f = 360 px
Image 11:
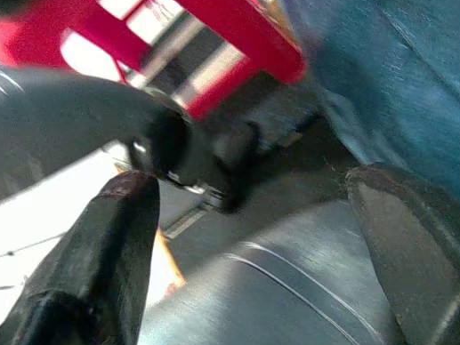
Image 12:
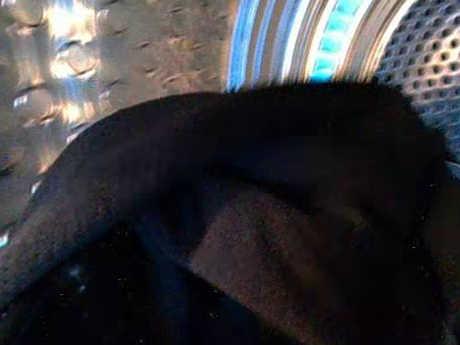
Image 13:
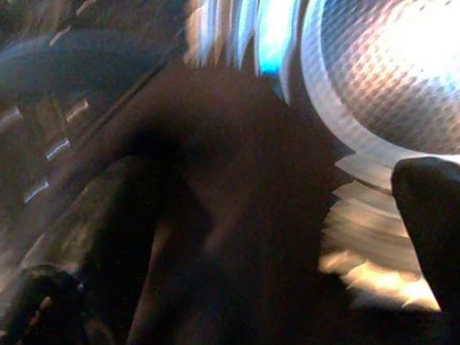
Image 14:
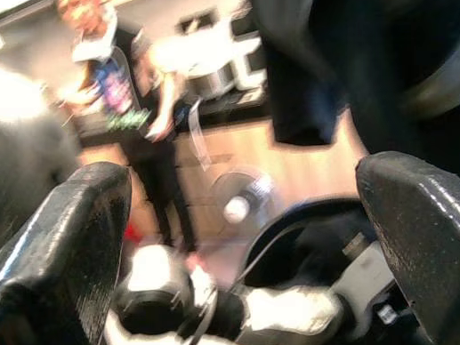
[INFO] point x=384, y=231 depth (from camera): 92 mm
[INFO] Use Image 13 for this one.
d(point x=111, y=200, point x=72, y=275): 15 mm
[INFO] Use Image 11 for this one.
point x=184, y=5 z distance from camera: 472 mm
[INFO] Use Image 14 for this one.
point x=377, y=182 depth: 89 mm
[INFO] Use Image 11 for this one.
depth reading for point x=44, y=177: 292 mm
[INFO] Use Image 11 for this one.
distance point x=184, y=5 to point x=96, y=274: 476 mm
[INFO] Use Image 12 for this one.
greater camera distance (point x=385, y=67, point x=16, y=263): point x=385, y=67
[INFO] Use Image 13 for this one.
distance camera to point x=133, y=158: 78 mm
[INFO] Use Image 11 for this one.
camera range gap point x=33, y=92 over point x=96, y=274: 201 mm
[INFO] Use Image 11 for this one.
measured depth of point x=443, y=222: 68 mm
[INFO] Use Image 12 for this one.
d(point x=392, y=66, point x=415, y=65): 22 mm
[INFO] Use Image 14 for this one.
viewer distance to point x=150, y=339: 315 mm
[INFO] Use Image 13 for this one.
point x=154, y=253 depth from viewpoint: 82 mm
